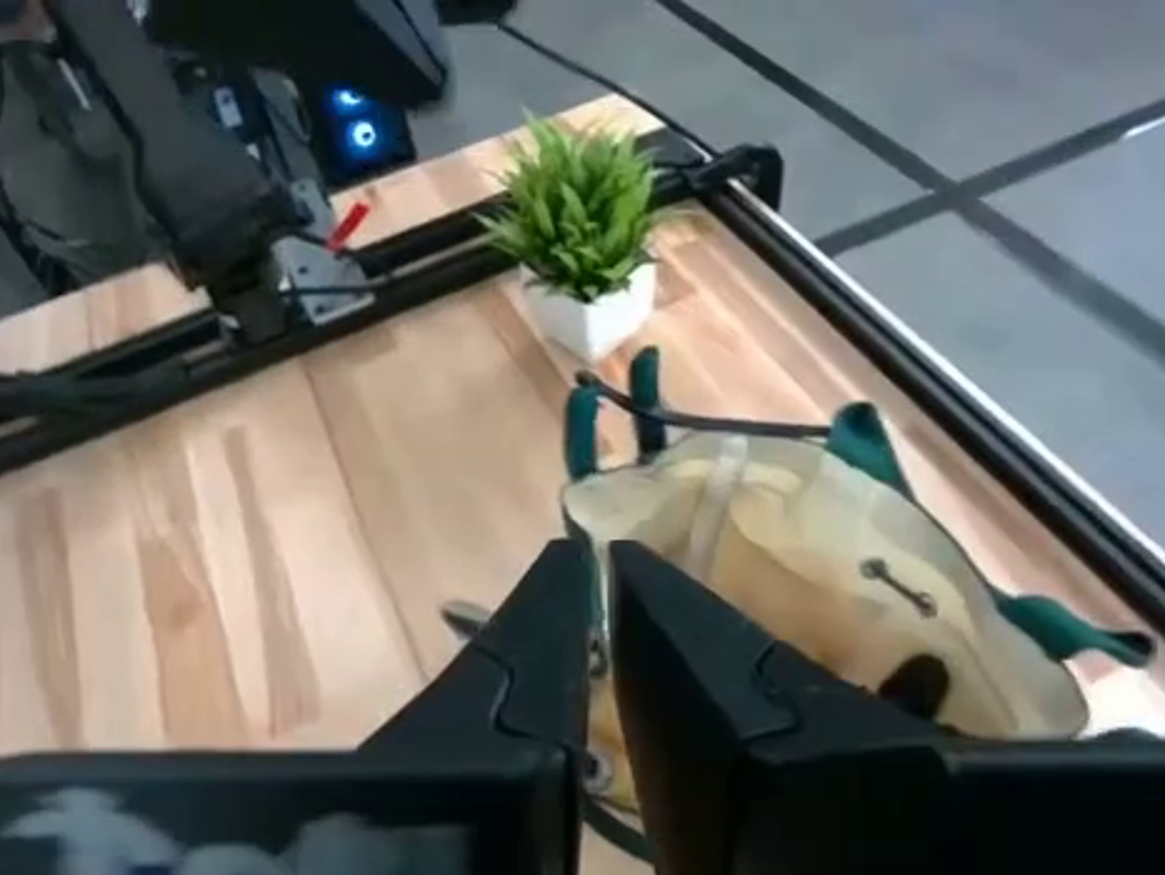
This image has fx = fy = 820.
[request] Were the bag at pixel (773, 503) exchanged with an item placed at the very middle of the picture, in which direction, left or right, would the bag at pixel (773, 503) be carried? Answer in JSON.
[reply] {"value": "left"}
[request] Looking from the camera, where would a wedge on the black frame rail at pixel (23, 416) stop it from drifting sideways into the small green potted plant at pixel (573, 226), right or left? Answer in JSON.
[reply] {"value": "right"}
[request] Which border of the image, right or left, is farther from the bag at pixel (773, 503)? Answer in JSON.
[reply] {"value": "left"}
[request] If rows were numbered upward starting from the bottom edge, which of the black frame rail at pixel (23, 416) or the small green potted plant at pixel (573, 226) would be in a higher-numbered row? Answer in JSON.
[reply] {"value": "the small green potted plant"}
[request] If the small green potted plant at pixel (573, 226) tows the black frame rail at pixel (23, 416) behind it, which way is the pair heading in the image, right or left? Answer in JSON.
[reply] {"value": "right"}
[request] If the screen darkens row by row starting at the top, which of the small green potted plant at pixel (573, 226) or the black frame rail at pixel (23, 416) goes dark first? Answer in JSON.
[reply] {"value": "the small green potted plant"}
